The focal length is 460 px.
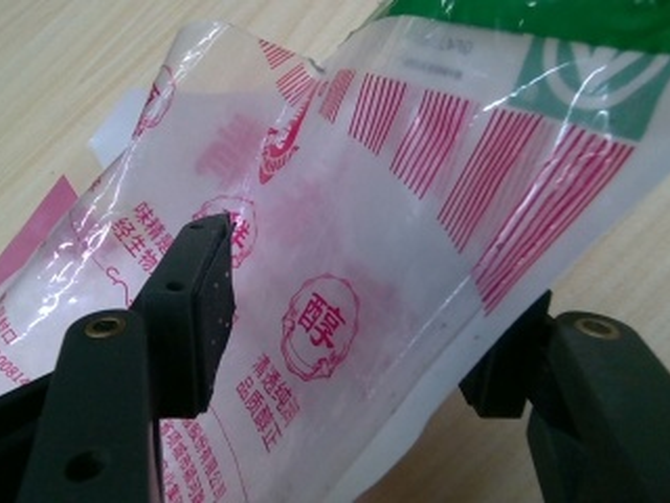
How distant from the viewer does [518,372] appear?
8.4 cm

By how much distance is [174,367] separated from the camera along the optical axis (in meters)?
0.08

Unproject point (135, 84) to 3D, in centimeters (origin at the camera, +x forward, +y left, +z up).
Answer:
(19.2, 8.8, 7.3)

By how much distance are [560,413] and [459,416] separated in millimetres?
45

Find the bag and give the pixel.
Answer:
[398, 210]

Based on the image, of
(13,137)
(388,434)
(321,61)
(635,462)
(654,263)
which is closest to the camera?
(635,462)

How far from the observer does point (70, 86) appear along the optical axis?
20.6 cm

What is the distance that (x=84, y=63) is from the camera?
20.8cm

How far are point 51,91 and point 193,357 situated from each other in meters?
0.20

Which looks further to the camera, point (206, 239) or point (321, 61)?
point (321, 61)

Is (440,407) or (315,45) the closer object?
(440,407)

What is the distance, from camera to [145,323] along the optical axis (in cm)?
7.3

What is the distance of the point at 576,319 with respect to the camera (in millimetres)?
79

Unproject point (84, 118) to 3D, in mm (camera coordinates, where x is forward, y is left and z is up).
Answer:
(195, 113, 60)

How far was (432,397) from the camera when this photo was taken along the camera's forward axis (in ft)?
0.25

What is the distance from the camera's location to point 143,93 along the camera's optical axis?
0.19 m

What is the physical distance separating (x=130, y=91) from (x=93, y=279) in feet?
0.30

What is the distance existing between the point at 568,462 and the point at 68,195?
0.628 feet
